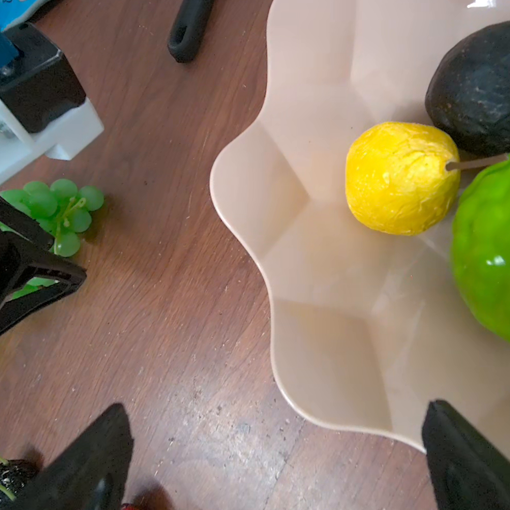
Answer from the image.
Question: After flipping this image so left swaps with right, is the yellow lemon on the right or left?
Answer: Left

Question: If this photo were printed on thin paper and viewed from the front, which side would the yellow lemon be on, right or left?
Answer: Right

